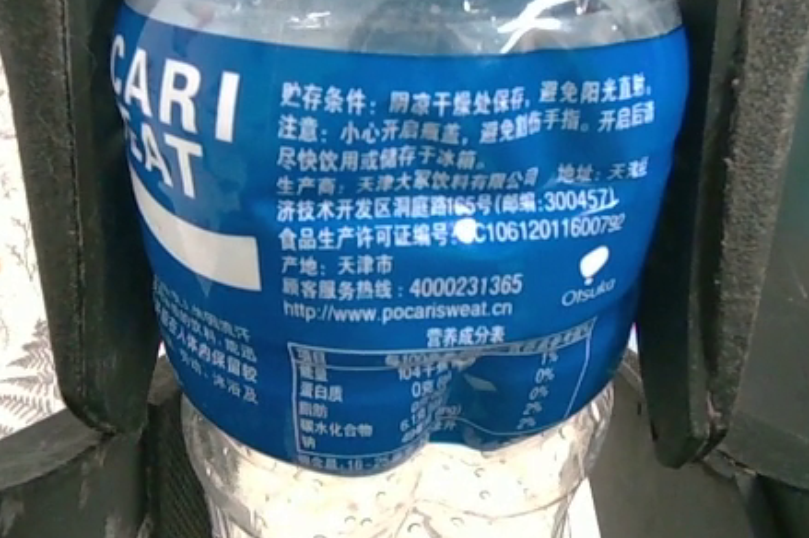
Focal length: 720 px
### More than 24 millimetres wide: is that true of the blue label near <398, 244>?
yes

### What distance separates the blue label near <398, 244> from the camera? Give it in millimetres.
62 millimetres

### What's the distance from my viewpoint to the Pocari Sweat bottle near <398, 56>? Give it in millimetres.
56 millimetres

